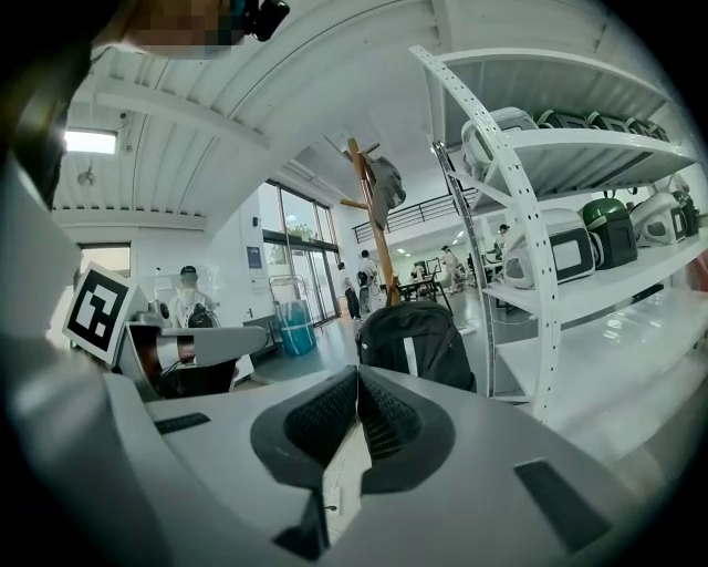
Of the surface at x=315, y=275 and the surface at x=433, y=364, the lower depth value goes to the surface at x=433, y=364.
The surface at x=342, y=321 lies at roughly 4.7 meters from the camera.
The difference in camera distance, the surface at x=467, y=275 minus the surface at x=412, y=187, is -1.0 meters.
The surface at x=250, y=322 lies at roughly 2.8 meters from the camera.
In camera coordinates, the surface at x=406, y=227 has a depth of 6.0 meters.
